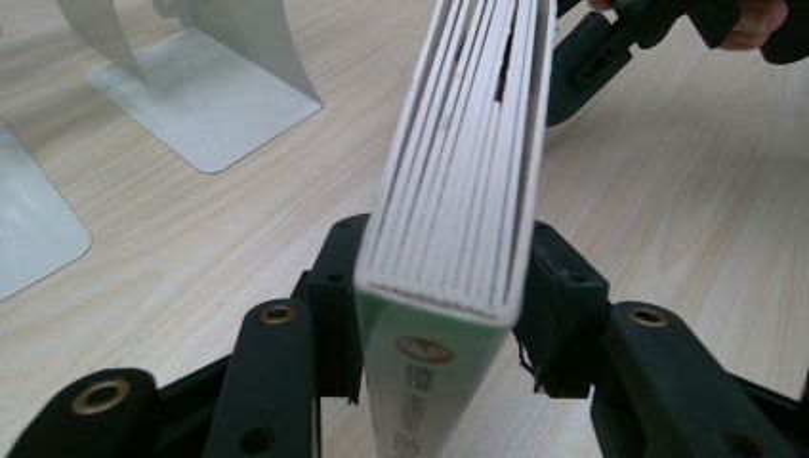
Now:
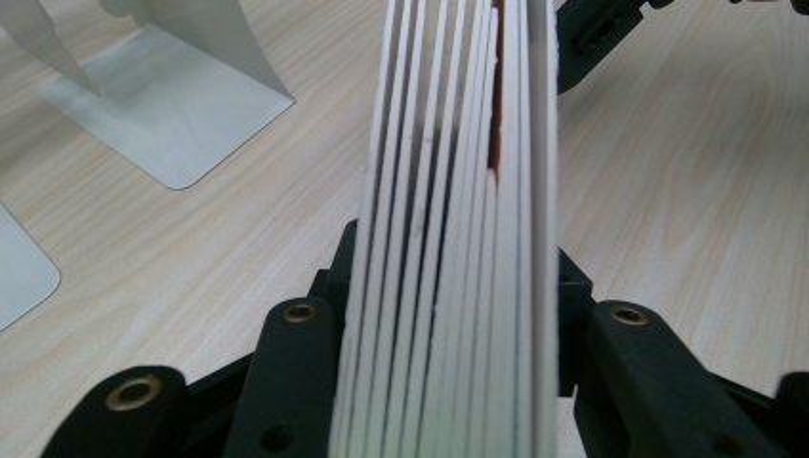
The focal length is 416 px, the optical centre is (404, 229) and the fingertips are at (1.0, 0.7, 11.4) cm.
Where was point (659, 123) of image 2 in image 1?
[659, 155]
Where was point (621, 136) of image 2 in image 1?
[624, 164]
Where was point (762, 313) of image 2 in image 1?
[752, 331]
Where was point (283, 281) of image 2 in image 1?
[302, 263]
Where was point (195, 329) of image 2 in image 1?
[215, 299]
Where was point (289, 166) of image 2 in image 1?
[313, 162]
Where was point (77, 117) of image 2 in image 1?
[119, 102]
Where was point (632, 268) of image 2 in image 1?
[630, 280]
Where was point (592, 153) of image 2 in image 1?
[597, 176]
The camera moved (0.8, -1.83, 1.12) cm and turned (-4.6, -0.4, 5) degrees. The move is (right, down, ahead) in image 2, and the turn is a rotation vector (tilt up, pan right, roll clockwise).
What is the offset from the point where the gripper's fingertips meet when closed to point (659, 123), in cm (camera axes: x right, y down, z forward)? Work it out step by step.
Same point in image 1: (659, 155)
Lens distortion: small
Corrected for the turn = (659, 155) rotated by (4.6, 0.4, -5) degrees = (659, 97)
Shift in y = 97 - 123 = -26 px
Pixels from centre = 97 - 229 = -132 px
Depth = (focal length × move down - pixels from centre × move ahead) / shift = (416 × (-1.83) - (-132) × 1.12) / (-26) = (-761.28 - (-147.84)) / (-26) = -613.44 / (-26) = 23.6 cm
Right of the camera ≈ 14.6 cm
Down from the camera ≈ -6.1 cm
From the fingertips = (right, down, depth) - fingertips = (14.6, -6.1, 23.6) - (1.0, 0.7, 11.4) = (13.6, -6.8, 12.2) cm
Between the fingers? no
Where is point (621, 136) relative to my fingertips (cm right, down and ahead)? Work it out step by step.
Same point in image 1: (624, 164)
Lens distortion: small
Corrected for the turn = (624, 164) rotated by (4.6, 0.4, -5) degrees = (624, 109)
Shift in y = 109 - 136 = -27 px
Pixels from centre = 109 - 229 = -120 px
Depth = (focal length × move down - pixels from centre × move ahead) / shift = (416 × (-1.83) - (-120) × 1.12) / (-27) = (-761.28 - (-134.4)) / (-27) = -626.88 / (-27) = 23.2 cm
Right of the camera = (x - centre x) × depth / focal length = (621 - 404) × 23.2 / 416 = 12.1 cm
Down from the camera = (y - centre y) × depth / focal length = (136 - 229) × 23.2 / 416 = -5.2 cm
From the fingertips = (right, down, depth) - fingertips = (12.1, -5.2, 23.2) - (1.0, 0.7, 11.4) = (11.1, -5.9, 11.8) cm
Between the fingers? no
